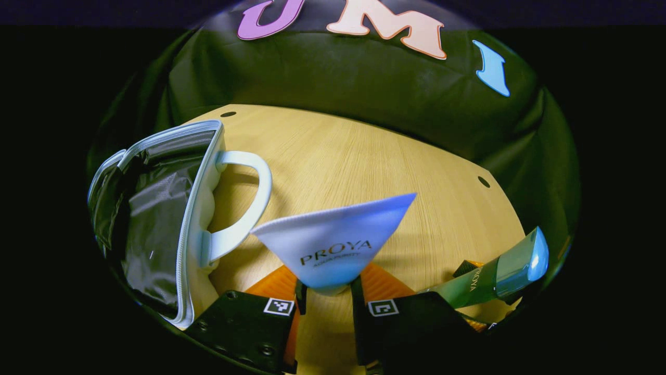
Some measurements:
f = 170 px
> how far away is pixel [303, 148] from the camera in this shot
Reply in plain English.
Approximately 11.9 in.
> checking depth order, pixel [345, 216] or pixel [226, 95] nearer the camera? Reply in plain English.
Should be pixel [345, 216].
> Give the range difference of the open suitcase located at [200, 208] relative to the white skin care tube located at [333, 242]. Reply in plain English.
1.7 in more distance.
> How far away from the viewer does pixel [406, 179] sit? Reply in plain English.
I'd say 10.9 in.
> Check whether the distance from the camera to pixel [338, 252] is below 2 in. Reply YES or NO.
NO.
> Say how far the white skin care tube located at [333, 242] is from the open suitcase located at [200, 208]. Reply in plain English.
My estimate is 4.8 in.
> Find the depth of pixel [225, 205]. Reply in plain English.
Looks like 6.9 in.
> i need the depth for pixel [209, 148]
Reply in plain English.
Looks like 5.6 in.
